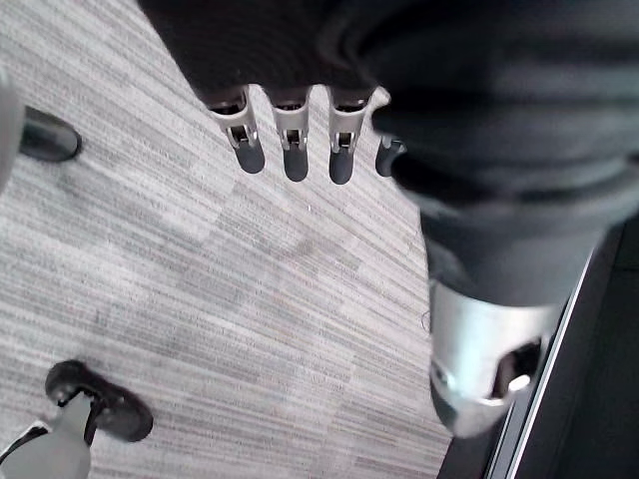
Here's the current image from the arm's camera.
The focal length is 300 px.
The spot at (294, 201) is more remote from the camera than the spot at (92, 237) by 6.1 in.
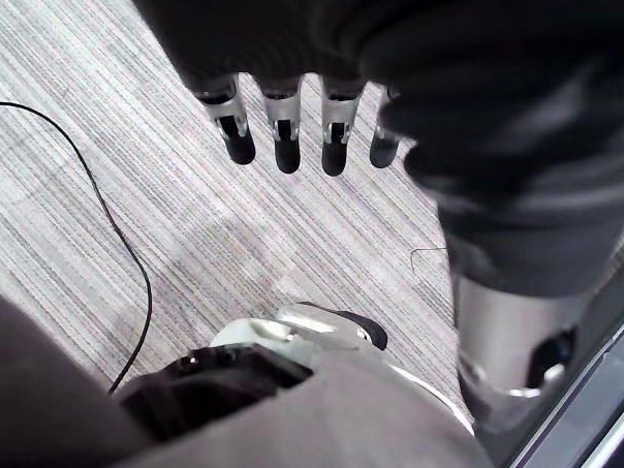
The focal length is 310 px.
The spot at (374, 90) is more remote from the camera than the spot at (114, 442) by 22.9 in.
